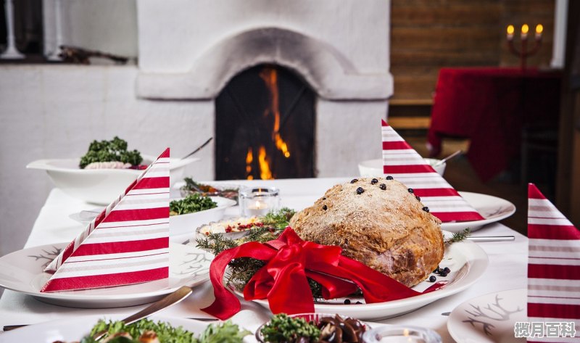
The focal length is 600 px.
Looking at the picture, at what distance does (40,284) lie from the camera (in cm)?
87

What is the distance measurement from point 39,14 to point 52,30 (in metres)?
0.15

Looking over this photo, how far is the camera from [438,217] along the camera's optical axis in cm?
115

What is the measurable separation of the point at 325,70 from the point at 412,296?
2.54 metres

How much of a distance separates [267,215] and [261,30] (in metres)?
2.09

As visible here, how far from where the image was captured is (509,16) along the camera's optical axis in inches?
291

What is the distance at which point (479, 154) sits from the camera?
4805 millimetres

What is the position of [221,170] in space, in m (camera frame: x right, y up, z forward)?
(-0.38, 0.01, 3.34)

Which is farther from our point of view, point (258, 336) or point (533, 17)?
point (533, 17)

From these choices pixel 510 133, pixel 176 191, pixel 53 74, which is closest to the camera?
pixel 176 191

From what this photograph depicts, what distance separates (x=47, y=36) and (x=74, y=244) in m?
2.95

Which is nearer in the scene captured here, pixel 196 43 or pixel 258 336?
pixel 258 336

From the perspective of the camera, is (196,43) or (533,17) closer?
(196,43)

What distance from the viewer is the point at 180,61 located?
10.1 feet

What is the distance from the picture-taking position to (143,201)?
87 cm

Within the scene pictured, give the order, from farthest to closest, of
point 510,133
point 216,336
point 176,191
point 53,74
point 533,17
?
1. point 533,17
2. point 510,133
3. point 53,74
4. point 176,191
5. point 216,336

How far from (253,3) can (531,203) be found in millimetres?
2717

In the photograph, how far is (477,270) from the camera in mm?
853

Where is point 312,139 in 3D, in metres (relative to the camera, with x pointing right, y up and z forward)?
(0.12, 0.18, 3.37)

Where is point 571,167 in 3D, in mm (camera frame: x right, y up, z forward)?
(1940, 30, 4152)

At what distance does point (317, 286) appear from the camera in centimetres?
79

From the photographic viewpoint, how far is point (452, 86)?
4.87 m

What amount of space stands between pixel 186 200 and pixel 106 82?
1951 millimetres
